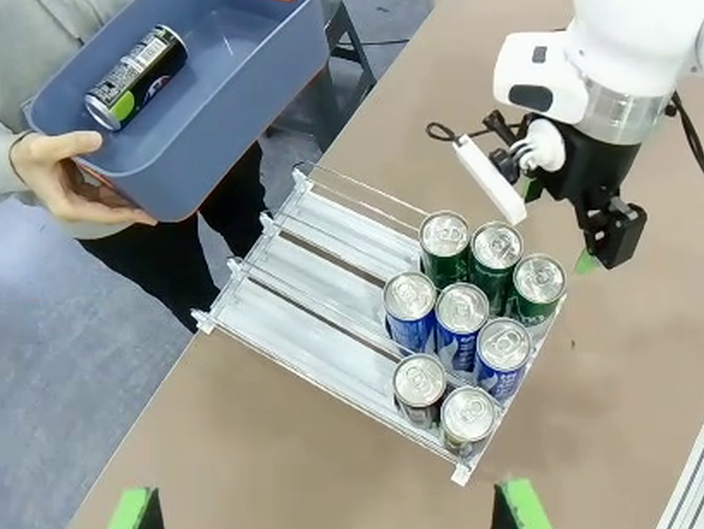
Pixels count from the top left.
Need the camera-distance difference: the spot at pixel (312, 102) minus the spot at pixel (613, 131). Answer in meters. -> 1.403 metres
which is nearer, the spot at pixel (143, 4) or the spot at pixel (162, 336) -> the spot at pixel (143, 4)
what's the real distance the spot at pixel (594, 326) to the spot at pixel (85, 136)
Answer in meters. -> 0.585 metres
Given the spot at pixel (594, 326) and the spot at pixel (85, 136), return the one closer to the camera. -> the spot at pixel (85, 136)
Let me know the depth of the spot at pixel (615, 493). Answer in meters. -> 0.608 metres
For the log: distance between the spot at pixel (143, 4) and the spot at pixel (615, 493) in meters? -> 0.751 metres
